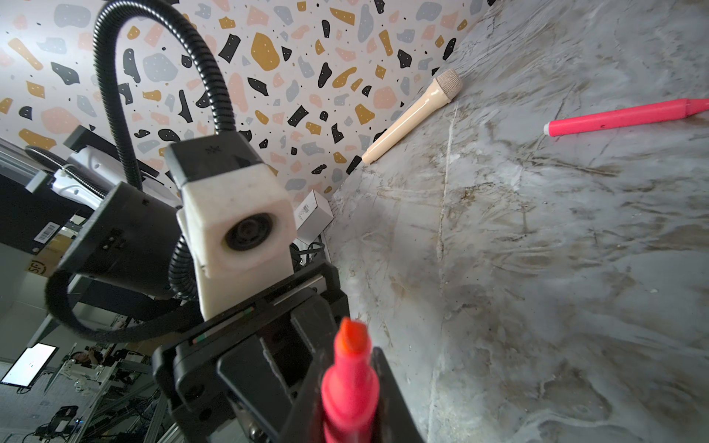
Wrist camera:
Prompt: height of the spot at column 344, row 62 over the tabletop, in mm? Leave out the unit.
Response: 154

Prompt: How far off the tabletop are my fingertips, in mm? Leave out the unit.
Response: 184

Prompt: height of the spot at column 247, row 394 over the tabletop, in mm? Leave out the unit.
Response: 204

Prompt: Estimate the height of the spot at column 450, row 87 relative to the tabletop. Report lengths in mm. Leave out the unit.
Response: 29

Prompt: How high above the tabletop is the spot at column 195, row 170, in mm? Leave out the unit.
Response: 261

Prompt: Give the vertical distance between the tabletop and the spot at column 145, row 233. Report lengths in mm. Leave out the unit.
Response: 266

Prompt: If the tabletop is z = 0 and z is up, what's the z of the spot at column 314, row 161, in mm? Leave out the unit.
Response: 68

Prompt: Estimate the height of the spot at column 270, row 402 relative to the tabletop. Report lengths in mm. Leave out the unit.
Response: 198

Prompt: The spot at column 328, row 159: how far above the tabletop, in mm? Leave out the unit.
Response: 44

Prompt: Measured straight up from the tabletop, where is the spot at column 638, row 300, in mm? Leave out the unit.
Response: 0

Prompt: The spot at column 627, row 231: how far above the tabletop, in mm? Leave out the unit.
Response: 0

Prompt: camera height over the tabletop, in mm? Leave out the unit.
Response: 257

